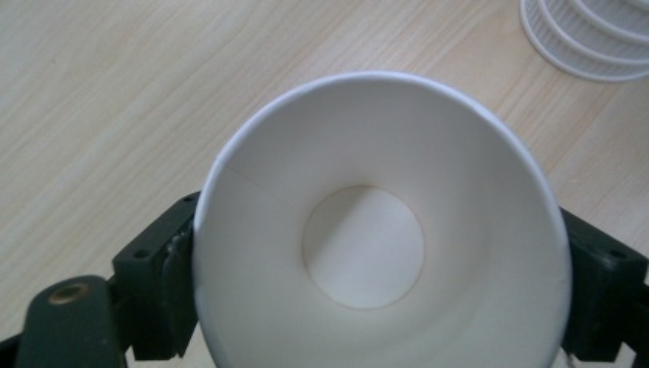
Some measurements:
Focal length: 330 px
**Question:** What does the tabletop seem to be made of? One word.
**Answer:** Wood

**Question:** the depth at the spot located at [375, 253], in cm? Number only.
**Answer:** 12.6

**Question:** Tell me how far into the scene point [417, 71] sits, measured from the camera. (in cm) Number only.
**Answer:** 17.1

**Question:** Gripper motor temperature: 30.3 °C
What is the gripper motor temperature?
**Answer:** The gripper motor temperature is 30.3 °C.

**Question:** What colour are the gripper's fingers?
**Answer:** Black

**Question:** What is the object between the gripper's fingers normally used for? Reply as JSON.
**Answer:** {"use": "holding drinks"}

